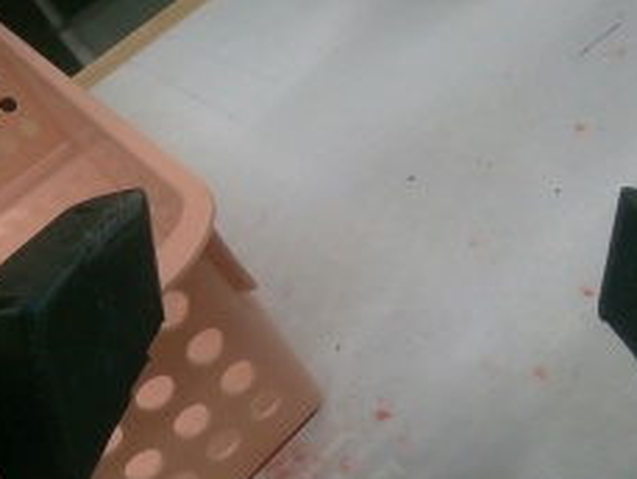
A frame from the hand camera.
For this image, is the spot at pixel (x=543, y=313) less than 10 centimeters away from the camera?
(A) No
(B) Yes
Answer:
A
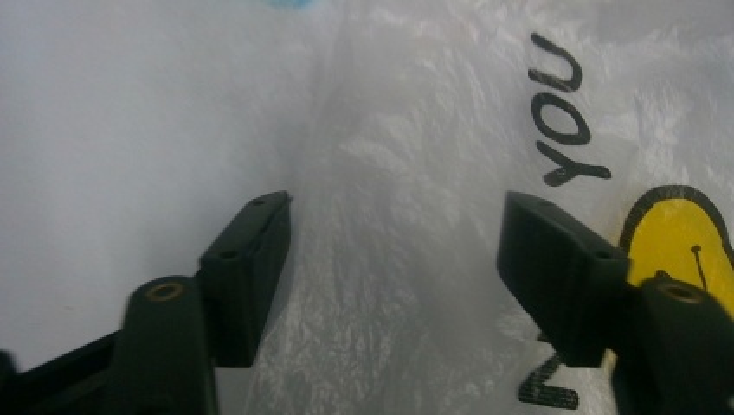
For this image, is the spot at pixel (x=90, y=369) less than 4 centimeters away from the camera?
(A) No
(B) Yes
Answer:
A
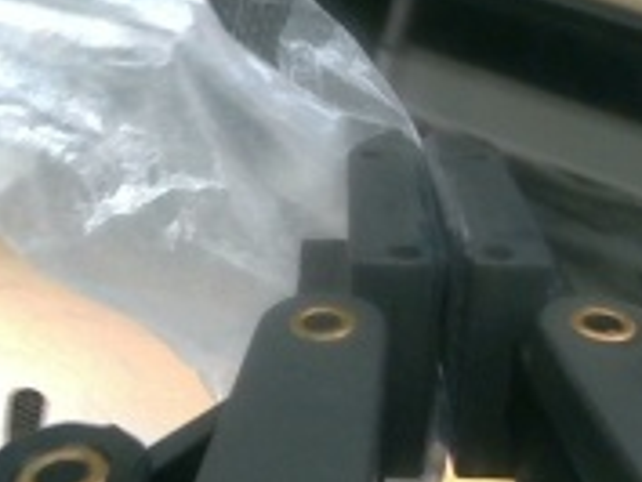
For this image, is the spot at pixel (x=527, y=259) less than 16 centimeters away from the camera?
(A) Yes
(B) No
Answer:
A
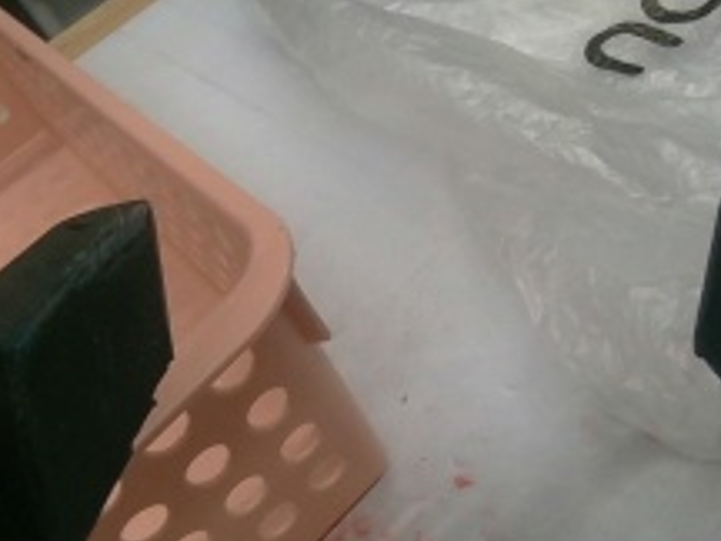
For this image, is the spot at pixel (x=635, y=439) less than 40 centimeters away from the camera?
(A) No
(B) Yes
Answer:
B
